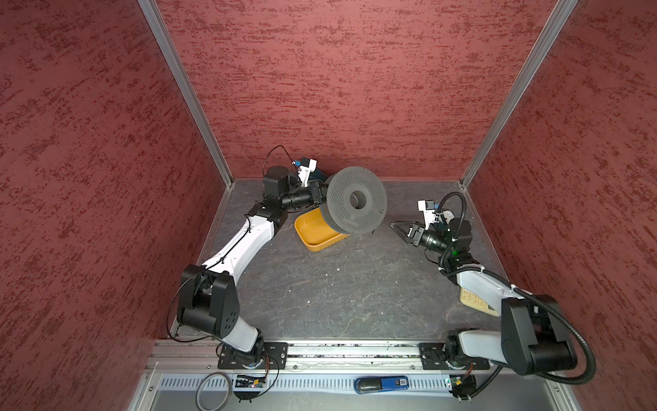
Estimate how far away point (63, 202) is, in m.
0.513
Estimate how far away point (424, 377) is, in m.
0.728
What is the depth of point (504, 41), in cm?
79.3
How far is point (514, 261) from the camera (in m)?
0.936
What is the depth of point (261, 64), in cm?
84.7
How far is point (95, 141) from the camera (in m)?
0.578
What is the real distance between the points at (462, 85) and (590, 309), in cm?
77.9
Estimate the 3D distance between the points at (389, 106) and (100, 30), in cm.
85.0
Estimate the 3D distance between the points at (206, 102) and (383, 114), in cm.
69.6
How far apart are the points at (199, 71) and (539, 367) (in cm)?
120.1
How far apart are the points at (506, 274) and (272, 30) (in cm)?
121.5
